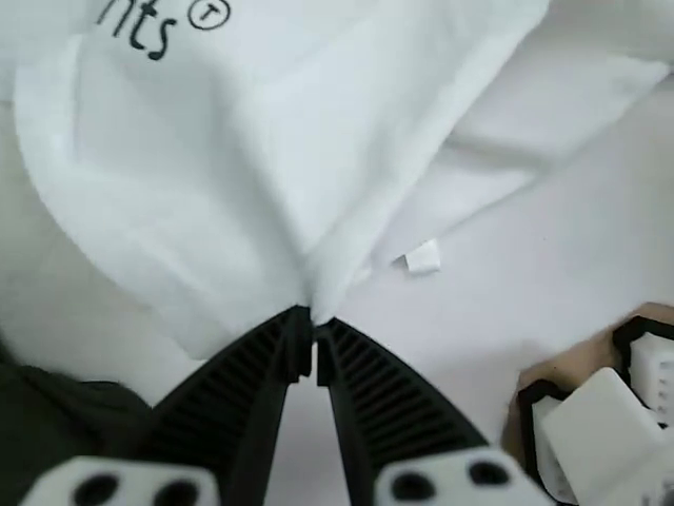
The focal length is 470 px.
[INFO] camera depth of the dark cloth seen at [52, 411]: 20.6 centimeters.
[INFO] greater camera distance (the spot at [127, 323], the spot at [107, 82]): The spot at [127, 323].
[INFO] direct distance the dark cloth seen at [52, 411]–the spot at [600, 297]: 25.0 centimeters.
